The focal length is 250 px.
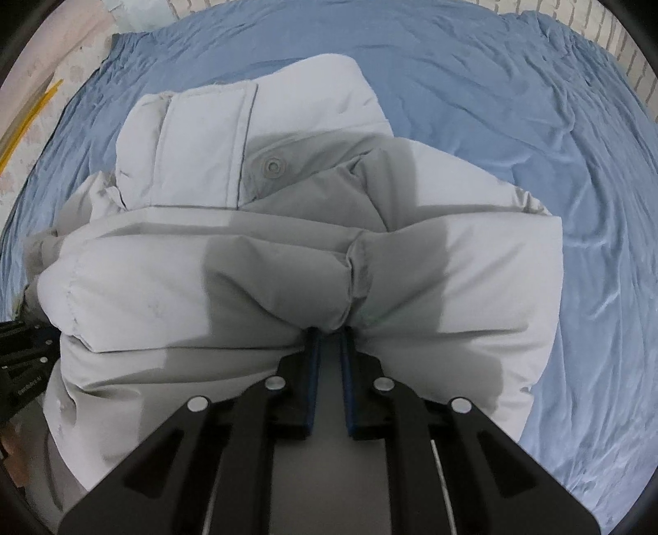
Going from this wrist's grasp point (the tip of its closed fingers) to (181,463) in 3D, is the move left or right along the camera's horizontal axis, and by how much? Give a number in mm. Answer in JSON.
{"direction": "left", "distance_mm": 36}

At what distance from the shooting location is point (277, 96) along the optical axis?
0.137 m

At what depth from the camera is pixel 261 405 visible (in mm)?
64

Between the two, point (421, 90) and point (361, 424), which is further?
point (421, 90)

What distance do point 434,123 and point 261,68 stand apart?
206mm

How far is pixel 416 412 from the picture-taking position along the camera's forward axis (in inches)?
2.41

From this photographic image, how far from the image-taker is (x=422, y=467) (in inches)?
1.67

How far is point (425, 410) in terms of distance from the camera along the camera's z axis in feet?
0.203

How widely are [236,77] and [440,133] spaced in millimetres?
234

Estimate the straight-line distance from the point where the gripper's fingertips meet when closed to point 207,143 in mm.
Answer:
143

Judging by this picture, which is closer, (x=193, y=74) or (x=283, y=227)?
(x=283, y=227)

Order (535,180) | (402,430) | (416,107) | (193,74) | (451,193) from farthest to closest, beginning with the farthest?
(193,74), (416,107), (535,180), (451,193), (402,430)

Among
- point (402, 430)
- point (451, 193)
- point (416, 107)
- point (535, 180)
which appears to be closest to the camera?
point (402, 430)

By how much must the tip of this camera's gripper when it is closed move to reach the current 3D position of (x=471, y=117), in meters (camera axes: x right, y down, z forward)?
(0.130, -0.178, 0.046)

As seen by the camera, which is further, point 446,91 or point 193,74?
point 193,74

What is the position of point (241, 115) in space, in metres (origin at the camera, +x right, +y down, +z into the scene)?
(-0.056, -0.100, 0.135)

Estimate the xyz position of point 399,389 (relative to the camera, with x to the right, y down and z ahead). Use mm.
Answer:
(22, 37, 72)

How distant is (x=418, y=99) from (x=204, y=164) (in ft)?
0.631

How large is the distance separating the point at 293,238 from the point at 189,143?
102mm

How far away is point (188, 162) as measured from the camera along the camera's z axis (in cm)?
13.5

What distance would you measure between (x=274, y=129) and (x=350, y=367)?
0.138 metres

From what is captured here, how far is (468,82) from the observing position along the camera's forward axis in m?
0.190

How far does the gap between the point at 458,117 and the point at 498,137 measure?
40mm

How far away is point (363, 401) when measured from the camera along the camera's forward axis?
70mm

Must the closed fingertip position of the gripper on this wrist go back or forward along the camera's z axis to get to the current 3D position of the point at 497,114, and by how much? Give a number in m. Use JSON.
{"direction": "forward", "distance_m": 0.043}

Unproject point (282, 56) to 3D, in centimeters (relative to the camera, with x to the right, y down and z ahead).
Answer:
(-5.8, -26.7, 22.8)

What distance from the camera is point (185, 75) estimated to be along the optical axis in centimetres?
24.8
